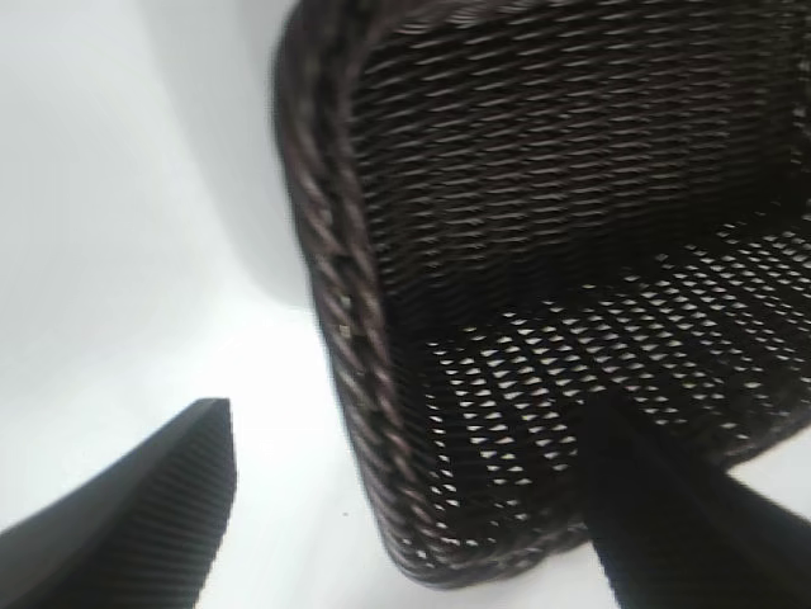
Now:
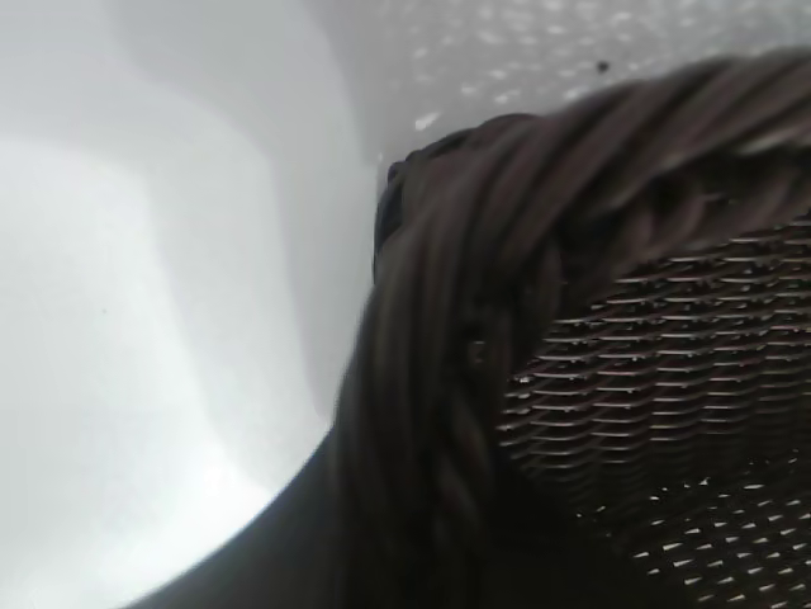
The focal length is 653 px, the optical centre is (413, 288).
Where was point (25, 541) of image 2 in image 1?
[83, 360]
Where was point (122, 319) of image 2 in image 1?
[149, 183]
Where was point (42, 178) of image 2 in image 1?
[89, 74]
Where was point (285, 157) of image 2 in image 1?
[262, 59]
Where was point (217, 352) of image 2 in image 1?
[219, 210]
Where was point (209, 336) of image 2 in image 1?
[213, 198]
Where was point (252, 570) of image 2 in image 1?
on the gripper
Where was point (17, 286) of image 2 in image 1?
[73, 156]
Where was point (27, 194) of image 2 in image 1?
[79, 86]
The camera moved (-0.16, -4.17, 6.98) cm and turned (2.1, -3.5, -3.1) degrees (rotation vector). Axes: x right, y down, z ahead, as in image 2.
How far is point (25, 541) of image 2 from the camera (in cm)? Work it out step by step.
Same point in image 1: (83, 360)
Lens distortion: small
Corrected for the turn = (83, 360) rotated by (-2.1, 3.5, 3.1) degrees = (126, 365)
Shift in y = 365 - 541 = -176 px
Pixels from centre = 365 - 288 = 77 px
Depth = (focal length * move down - pixels from centre * move ahead) / shift = (653 * (-4.17) - 77 * 6.98) / (-176) = (-2723.01 - 537.46) / (-176) = -3260.47 / (-176) = 18.5 cm
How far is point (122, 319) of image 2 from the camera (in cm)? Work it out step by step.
Same point in image 1: (149, 183)
Lens distortion: small
Corrected for the turn = (149, 183) rotated by (-2.1, 3.5, 3.1) degrees = (201, 197)
Shift in y = 197 - 319 = -122 px
Pixels from centre = 197 - 288 = -91 px
Depth = (focal length * move down - pixels from centre * move ahead) / shift = (653 * (-4.17) - (-91) * 6.98) / (-122) = (-2723.01 - (-635.18)) / (-122) = -2087.83 / (-122) = 17.1 cm
